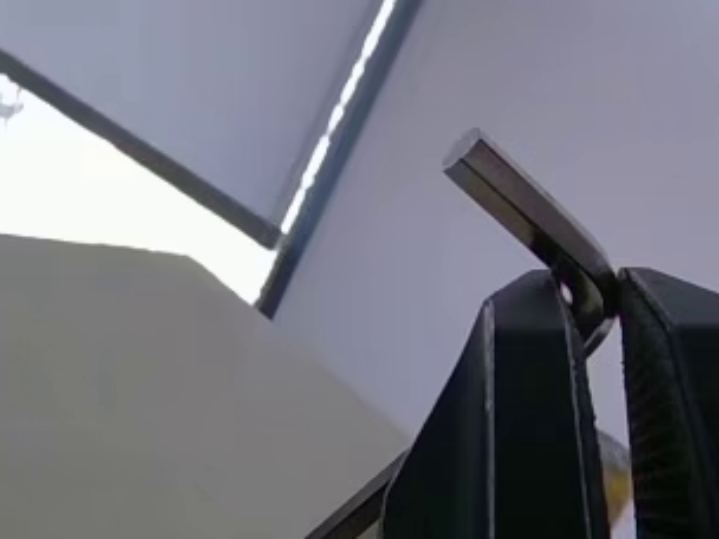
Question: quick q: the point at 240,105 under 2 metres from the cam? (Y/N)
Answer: Y

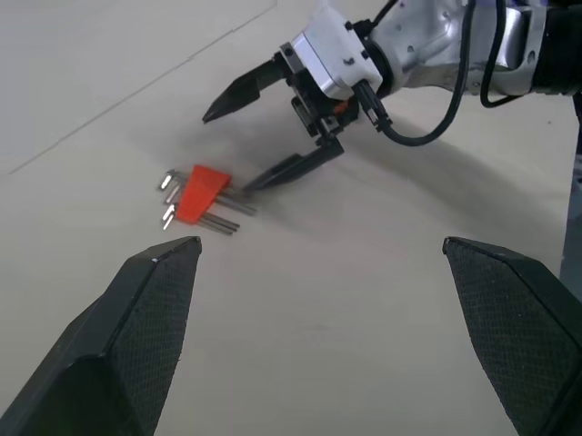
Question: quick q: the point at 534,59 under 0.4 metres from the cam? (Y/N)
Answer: Y

